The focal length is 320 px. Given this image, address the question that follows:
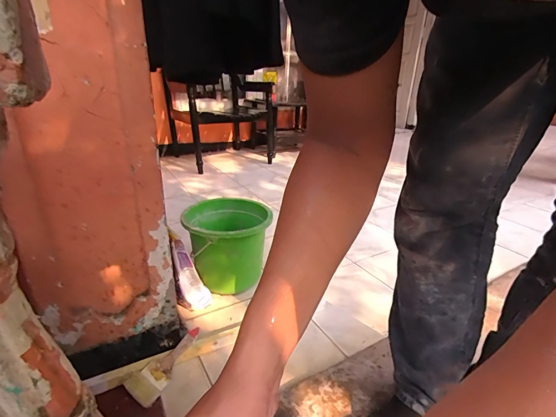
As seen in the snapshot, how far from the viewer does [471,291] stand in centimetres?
48.1

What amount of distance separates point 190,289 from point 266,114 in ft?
5.866

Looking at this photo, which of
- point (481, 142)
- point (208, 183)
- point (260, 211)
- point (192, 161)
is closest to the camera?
point (481, 142)

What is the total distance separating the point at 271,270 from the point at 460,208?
27.6cm

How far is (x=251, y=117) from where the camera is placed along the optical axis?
2.360 m

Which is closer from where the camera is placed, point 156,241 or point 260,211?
point 156,241

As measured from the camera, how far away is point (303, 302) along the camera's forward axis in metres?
0.302

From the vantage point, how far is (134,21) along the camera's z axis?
49.4 centimetres

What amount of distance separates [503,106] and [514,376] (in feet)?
1.058

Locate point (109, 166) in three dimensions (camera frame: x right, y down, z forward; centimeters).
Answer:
(-29.5, -7.4, 55.0)

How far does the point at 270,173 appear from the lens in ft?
7.486

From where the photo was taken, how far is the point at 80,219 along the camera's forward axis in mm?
551

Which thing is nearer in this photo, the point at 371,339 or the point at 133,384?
the point at 133,384

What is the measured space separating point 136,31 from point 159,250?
1.286 ft

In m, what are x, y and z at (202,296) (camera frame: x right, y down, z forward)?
(-0.209, 0.243, 0.866)

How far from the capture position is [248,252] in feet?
2.997

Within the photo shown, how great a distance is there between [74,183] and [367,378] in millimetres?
687

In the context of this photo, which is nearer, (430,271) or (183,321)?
(430,271)

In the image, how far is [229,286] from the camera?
91.3cm

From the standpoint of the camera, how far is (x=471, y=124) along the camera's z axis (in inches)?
15.24

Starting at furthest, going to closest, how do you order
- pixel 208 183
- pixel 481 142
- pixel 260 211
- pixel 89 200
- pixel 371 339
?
pixel 208 183 → pixel 260 211 → pixel 371 339 → pixel 89 200 → pixel 481 142

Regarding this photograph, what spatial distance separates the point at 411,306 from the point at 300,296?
1.036 feet

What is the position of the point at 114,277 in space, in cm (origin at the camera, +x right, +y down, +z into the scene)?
(-32.6, 13.7, 62.4)
